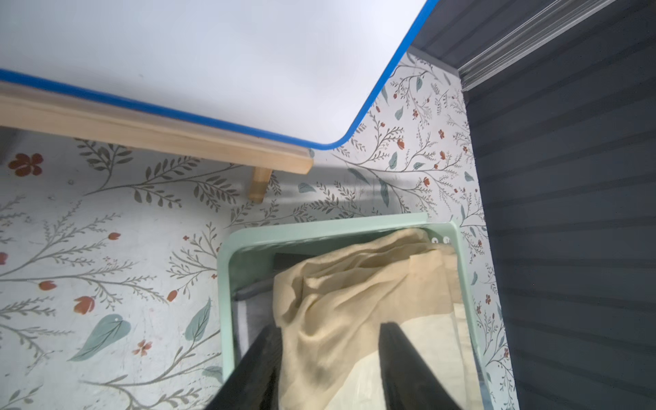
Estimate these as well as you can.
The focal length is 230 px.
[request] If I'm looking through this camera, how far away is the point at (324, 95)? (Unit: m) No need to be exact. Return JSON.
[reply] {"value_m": 0.15}
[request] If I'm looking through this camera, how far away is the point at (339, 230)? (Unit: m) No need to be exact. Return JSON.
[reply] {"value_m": 0.19}
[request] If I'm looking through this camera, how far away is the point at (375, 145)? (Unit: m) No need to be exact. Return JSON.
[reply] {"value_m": 0.33}
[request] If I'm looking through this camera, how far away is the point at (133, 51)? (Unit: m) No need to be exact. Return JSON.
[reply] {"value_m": 0.11}
